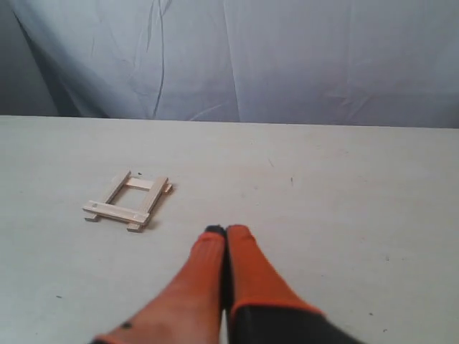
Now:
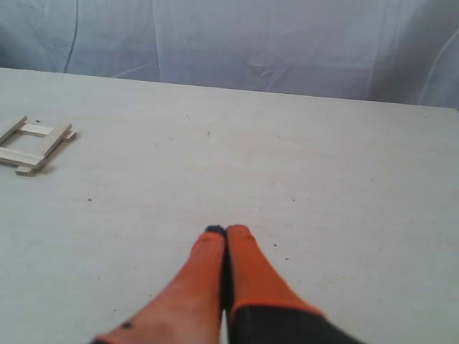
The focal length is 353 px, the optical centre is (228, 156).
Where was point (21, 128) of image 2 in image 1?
[128, 183]
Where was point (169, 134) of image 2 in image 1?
[254, 182]
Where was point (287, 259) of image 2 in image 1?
[385, 328]
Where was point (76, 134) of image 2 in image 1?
[172, 186]
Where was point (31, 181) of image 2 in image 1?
[140, 237]
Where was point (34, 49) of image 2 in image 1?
[127, 96]
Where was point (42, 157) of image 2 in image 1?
[147, 214]
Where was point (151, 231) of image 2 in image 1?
hidden
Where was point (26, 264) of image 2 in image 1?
hidden
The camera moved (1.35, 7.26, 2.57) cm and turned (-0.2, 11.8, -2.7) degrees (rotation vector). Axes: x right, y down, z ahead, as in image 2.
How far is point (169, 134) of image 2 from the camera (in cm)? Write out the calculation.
In image 1: (254, 182)
Lens distortion: small
Corrected for the turn = (254, 182) rotated by (0.2, -11.8, 2.7) degrees = (180, 180)
Parallax in y = 180 − 134 = 46 px
Pixels from centre = 180 − 156 = 24 px
Depth = (focal length × move down − pixels from centre × move ahead) / parallax = (353 × 7.26 − 24 × 2.57) / 46 = (2562.78 − 61.68) / 46 = 2501.1 / 46 = 54.4 cm
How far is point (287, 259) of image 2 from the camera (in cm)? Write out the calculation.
In image 1: (385, 328)
Lens distortion: small
Corrected for the turn = (385, 328) rotated by (0.2, -11.8, 2.7) degrees = (297, 321)
Parallax in y = 321 − 259 = 62 px
Pixels from centre = 321 − 156 = 165 px
Depth = (focal length × move down − pixels from centre × move ahead) / parallax = (353 × 7.26 − 165 × 2.57) / 62 = (2562.78 − 424.05) / 62 = 2138.73 / 62 = 34.5 cm
